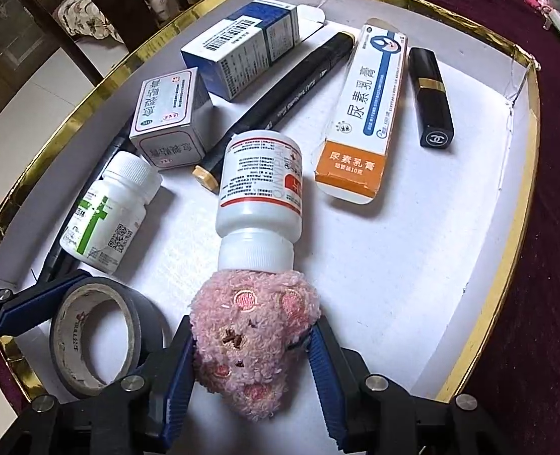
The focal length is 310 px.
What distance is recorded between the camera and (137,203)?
14.0cm

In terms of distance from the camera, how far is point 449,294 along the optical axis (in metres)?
0.126

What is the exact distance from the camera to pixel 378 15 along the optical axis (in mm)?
182

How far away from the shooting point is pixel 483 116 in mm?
160

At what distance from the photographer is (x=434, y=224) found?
13.9 cm

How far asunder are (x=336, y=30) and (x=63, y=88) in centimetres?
214.1

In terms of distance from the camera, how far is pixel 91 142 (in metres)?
0.170

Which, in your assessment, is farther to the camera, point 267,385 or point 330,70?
point 330,70

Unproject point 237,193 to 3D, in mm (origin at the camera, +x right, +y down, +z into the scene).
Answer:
(-16, -13, 119)

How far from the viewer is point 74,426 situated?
55mm

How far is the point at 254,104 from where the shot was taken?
163mm

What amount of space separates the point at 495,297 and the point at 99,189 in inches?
6.93

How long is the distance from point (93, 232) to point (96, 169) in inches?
2.29

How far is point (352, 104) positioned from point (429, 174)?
5.4 centimetres

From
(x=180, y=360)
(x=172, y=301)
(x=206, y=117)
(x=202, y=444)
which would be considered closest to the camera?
(x=180, y=360)

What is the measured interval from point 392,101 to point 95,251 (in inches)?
6.52

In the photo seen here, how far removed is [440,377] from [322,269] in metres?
0.071

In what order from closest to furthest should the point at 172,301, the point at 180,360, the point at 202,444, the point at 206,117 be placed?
the point at 180,360, the point at 202,444, the point at 172,301, the point at 206,117

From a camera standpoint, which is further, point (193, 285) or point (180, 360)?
point (193, 285)

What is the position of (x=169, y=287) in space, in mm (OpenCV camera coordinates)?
(-54, 29, 144)

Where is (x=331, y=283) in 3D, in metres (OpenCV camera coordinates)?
(0.023, 0.025, 0.135)

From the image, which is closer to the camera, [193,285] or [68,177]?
[193,285]

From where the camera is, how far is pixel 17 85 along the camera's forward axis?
5.698 ft
